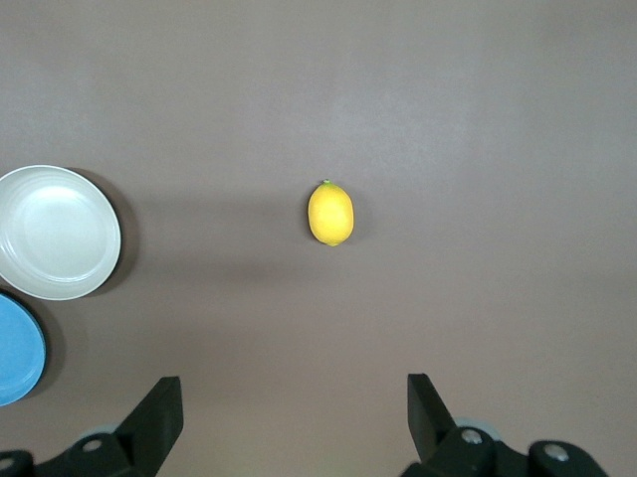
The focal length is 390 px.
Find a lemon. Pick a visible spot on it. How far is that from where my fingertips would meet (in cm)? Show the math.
Where the fingertips would meet: at (295, 380), depth: about 16.4 cm
Lemon: at (331, 214), depth: about 51.9 cm
Ahead = object depth - fingertip depth = 51.9 - 16.4 = 35.5 cm
Right of the fingertips: about 2.5 cm
Down from the fingertips: about -9.5 cm
Total distance = sqrt(ahead^2 + right^2 + down^2) = sqrt(35.5^2 + 2.5^2 + (-9.5)^2) = 36.8 cm
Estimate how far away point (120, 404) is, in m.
0.616
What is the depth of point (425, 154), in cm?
55.7
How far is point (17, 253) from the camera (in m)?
0.554
